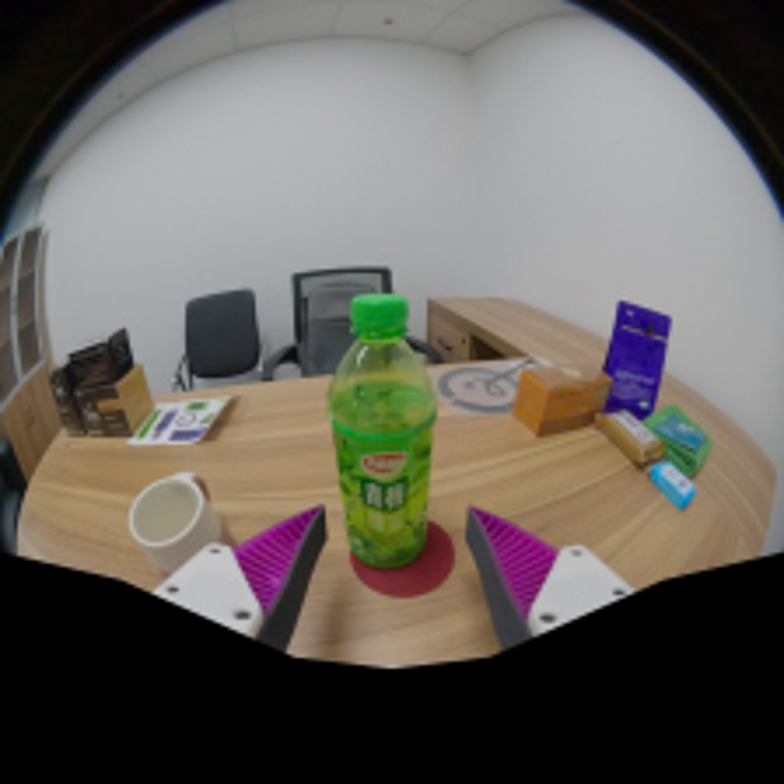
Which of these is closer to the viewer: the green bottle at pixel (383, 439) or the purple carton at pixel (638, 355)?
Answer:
The nearer one is the green bottle.
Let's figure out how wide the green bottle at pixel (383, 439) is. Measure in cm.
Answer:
5.4 cm wide.
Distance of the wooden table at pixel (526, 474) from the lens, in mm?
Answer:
Looks like 317 mm.
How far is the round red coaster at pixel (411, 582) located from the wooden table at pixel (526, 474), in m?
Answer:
~0.186 m
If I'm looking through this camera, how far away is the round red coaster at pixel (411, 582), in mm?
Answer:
It's roughly 204 mm from the lens.
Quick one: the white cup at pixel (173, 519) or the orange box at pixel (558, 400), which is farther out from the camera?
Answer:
The orange box sits farther back.
